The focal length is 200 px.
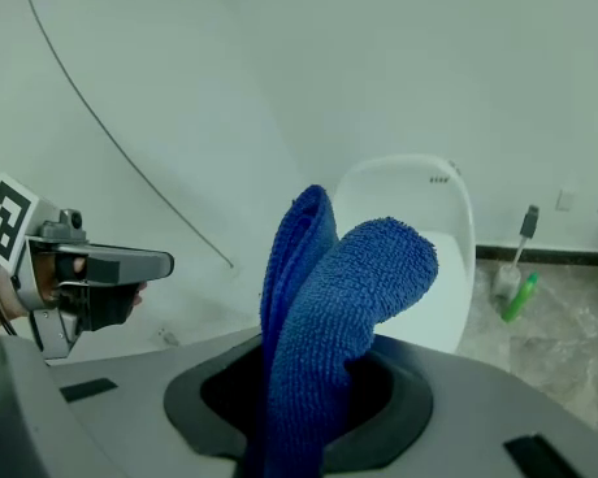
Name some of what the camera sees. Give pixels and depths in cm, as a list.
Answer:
- blue cloth (337,294): 6.9 cm

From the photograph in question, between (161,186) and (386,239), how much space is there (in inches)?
26.97

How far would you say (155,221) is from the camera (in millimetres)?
542

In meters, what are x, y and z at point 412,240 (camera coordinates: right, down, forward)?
(0.046, 0.001, 0.073)

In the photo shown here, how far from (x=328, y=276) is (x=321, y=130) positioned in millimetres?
911

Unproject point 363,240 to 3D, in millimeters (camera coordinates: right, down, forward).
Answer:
(27, 1, 80)

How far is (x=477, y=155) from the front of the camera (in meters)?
0.560

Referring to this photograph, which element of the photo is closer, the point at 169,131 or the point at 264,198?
the point at 169,131

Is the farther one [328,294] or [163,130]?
[163,130]

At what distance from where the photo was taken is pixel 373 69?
1.828 feet

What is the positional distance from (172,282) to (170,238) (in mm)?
148

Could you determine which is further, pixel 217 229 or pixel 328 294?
pixel 217 229

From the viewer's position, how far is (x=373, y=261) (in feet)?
0.238

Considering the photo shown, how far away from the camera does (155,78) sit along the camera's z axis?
0.442 metres

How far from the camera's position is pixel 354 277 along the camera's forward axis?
7.1cm

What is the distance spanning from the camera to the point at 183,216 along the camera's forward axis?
0.613 metres

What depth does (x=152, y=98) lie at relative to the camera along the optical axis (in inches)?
17.96

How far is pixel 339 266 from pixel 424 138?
2.752 feet
